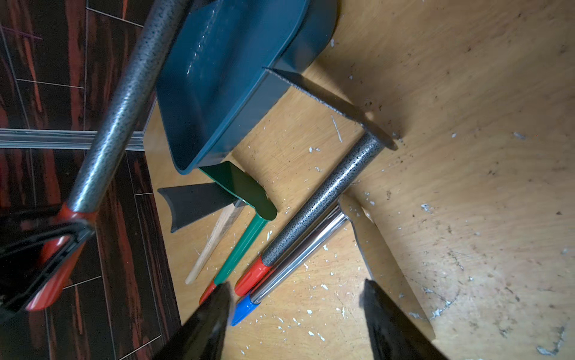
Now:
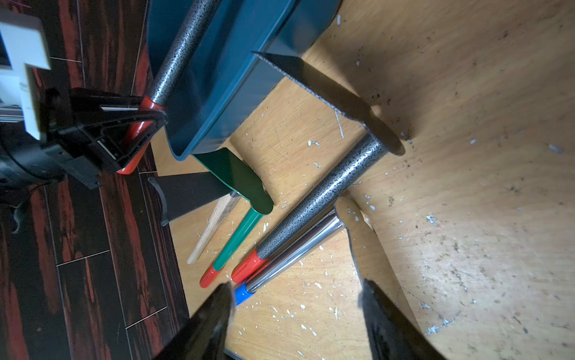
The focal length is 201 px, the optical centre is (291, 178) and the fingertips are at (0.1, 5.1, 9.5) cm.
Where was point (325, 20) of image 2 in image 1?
[321, 43]
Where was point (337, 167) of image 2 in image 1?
[338, 166]
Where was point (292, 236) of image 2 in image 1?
[297, 238]
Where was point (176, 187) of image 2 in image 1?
[183, 196]
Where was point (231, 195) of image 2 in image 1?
[235, 205]
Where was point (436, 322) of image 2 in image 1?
[439, 305]
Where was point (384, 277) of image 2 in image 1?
[388, 268]
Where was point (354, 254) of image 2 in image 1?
[360, 247]
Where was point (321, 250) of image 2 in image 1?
[326, 250]
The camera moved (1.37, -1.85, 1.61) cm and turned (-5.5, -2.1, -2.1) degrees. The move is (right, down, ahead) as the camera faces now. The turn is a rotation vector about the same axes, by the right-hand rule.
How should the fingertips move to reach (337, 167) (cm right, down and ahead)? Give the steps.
Match in image 1: (338, 166)
Lens distortion: small
Without the rotation = (338, 166) rotated by (5.5, 2.1, 2.1) degrees = (347, 148)
Shift in y = 148 − 167 = -19 px
Pixels from centre = 148 − 178 = -30 px
Depth = (focal length × move down − pixels from centre × move ahead) ÷ shift = (201 × (-1.85) − (-30) × 1.61) ÷ (-19) = (-371.85 − (-48.3)) ÷ (-19) = -323.55 ÷ (-19) = 17.0 cm
Right of the camera = (x − centre x) × depth ÷ focal length = (337 − 291) × 17.0 ÷ 201 = 3.9 cm
Down from the camera = (y − centre y) × depth ÷ focal length = (167 − 178) × 17.0 ÷ 201 = -0.9 cm
From the fingertips = (right, down, depth) − fingertips = (3.9, -0.9, 17.0) − (0.1, 5.1, 9.5) = (3.8, -6.0, 7.5) cm
Would the fingertips close on that exact spot? no
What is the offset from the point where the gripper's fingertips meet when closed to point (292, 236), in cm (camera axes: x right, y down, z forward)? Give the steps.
Match in image 1: (297, 238)
Lens distortion: small
Without the rotation = (297, 238) rotated by (5.5, 2.1, 2.1) degrees = (302, 218)
Shift in y = 218 − 236 = -18 px
Pixels from centre = 218 − 178 = 40 px
Depth = (focal length × move down − pixels from centre × move ahead) ÷ shift = (201 × (-1.85) − 40 × 1.61) ÷ (-18) = (-371.85 − 64.4) ÷ (-18) = -436.25 ÷ (-18) = 24.2 cm
Right of the camera ≈ 0.1 cm
Down from the camera ≈ 6.5 cm
From the fingertips = (right, down, depth) − fingertips = (0.1, 6.5, 24.2) − (0.1, 5.1, 9.5) = (0.0, 1.4, 14.7) cm
Would the fingertips close on that exact spot? no
